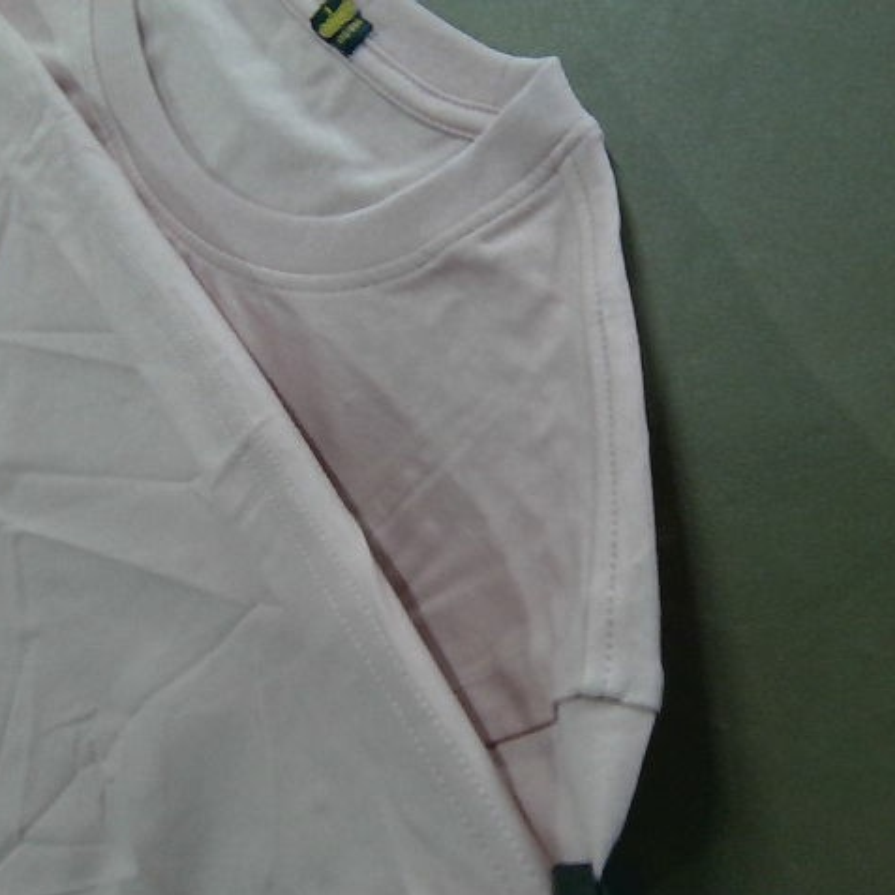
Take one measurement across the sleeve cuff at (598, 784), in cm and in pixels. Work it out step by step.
Real size: about 1.7 cm
Edges: (557, 773), (633, 794)
Apparent size = sqrt((633 - 557)^2 + (794 - 773)^2) = 79 px
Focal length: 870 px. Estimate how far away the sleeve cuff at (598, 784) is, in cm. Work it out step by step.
Distance = focal length * real size / apparent size = 870 * 1.7 / 79 = 18.7 cm
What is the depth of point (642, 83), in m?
0.215
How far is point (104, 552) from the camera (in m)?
0.253
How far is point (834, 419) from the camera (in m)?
0.197
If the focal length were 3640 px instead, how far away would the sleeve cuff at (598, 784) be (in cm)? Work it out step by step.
Distance = focal length * real size / apparent size = 3640 * 1.7 / 79 = 78.3 cm
